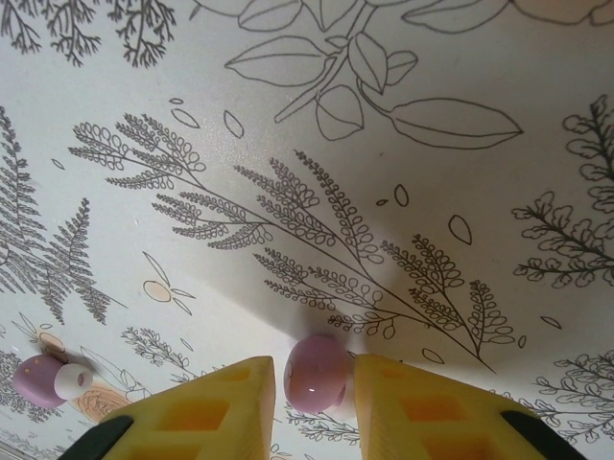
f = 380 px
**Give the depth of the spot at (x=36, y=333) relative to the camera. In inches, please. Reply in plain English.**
By my estimate, the spot at (x=36, y=333) is 5.4 inches from the camera.

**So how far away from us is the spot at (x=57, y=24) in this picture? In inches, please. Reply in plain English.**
The z-distance from the camera to the spot at (x=57, y=24) is 2.7 inches.

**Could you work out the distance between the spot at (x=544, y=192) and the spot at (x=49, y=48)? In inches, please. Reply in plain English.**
The distance of the spot at (x=544, y=192) from the spot at (x=49, y=48) is about 3.8 inches.

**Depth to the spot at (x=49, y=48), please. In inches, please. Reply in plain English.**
The depth of the spot at (x=49, y=48) is 2.9 inches.

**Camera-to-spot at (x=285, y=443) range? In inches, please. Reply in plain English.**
The distance from the camera to the spot at (x=285, y=443) is 5.2 inches.

